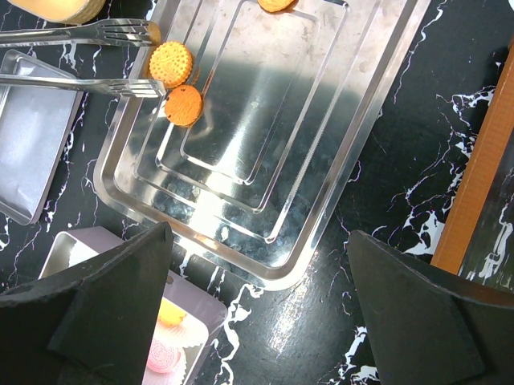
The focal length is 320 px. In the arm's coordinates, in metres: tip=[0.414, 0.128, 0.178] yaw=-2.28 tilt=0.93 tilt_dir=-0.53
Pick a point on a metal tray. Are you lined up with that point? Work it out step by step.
Metal tray: pixel (246, 184)
Where the gripper would land if lowered straight down: (298, 221)
Error right in the picture ≈ -0.052 m
Error up in the picture ≈ 0.037 m
Picture right, in the arm's axes = (cos(yaw), sin(yaw)) = (cos(-2.28), sin(-2.28)) = (-0.651, -0.759)
Picture up, in the arm's axes = (-sin(yaw), cos(yaw)) = (0.759, -0.651)
Move = error right * picture right + error up * picture up = -0.052 * (-0.651, -0.759) + 0.037 * (0.759, -0.651) = (0.062, 0.015) m
Goal = tip + move = (0.414, 0.128) + (0.062, 0.015) = (0.476, 0.143) m
Distance to move = sqrt(0.062^2 + 0.015^2) = 0.064 m
Lined up (within 0.02 m)? 0.064 >= 0.02, so no
